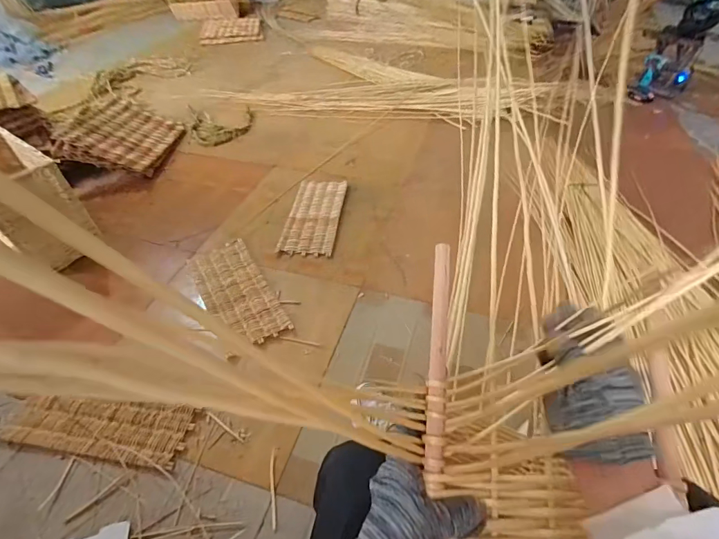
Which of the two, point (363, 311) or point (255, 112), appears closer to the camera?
point (363, 311)

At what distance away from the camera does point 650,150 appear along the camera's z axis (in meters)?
2.010

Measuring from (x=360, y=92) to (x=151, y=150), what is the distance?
1.260m

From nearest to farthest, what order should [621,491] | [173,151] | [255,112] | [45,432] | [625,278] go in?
[621,491]
[45,432]
[625,278]
[173,151]
[255,112]

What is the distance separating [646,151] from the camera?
2025 millimetres

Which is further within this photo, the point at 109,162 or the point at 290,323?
the point at 109,162

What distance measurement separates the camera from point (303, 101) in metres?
2.370

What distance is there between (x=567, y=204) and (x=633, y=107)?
1.358 m

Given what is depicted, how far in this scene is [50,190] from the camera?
1.239m

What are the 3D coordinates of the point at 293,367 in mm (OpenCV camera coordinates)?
(-167, 249, 992)

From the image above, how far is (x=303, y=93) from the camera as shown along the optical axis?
2.455 m

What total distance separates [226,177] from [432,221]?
0.958m

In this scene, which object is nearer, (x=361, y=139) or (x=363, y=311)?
(x=363, y=311)

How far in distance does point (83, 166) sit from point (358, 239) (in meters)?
1.311

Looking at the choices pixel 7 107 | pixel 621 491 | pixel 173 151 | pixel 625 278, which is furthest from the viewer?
pixel 173 151

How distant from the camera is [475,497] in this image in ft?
1.071

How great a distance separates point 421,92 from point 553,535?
2.440 metres

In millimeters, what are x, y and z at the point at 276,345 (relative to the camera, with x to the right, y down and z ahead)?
(-228, 208, 1078)

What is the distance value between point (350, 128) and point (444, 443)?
1.938 meters

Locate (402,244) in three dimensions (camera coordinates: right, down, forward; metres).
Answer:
(0.152, -0.090, 1.406)

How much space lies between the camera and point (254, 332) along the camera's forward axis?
1.115 m

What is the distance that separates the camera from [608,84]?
2352mm

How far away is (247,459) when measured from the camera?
2.912 feet
